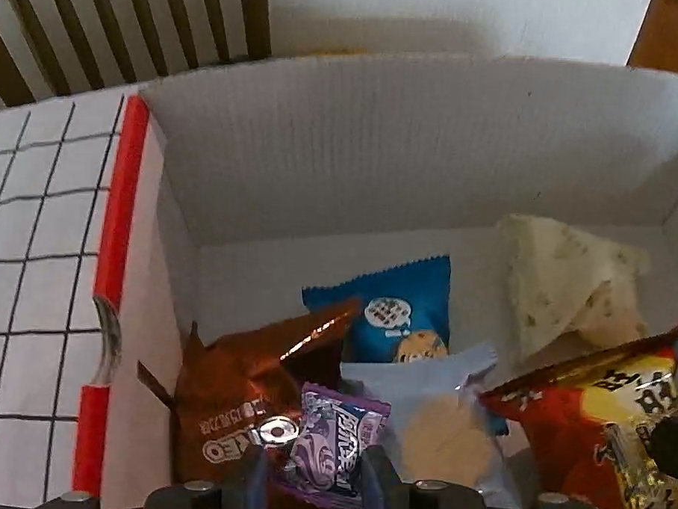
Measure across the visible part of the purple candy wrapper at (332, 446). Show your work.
True span ≈ 3.3 cm
Edge pixels: (317, 504), (347, 395)
Span in pixels = sqrt((347 - 317)^2 + (504 - 395)^2) = 113 px
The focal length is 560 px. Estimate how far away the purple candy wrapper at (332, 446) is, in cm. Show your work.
Distance from the camera = focal length * true span / span in pixels = 560 * 3.3 / 113 = 16.4 cm
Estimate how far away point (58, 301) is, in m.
0.283
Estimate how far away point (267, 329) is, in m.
0.218
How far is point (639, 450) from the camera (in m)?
0.171
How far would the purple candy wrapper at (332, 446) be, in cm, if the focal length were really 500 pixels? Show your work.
Distance from the camera = focal length * true span / span in pixels = 500 * 3.3 / 113 = 14.6 cm
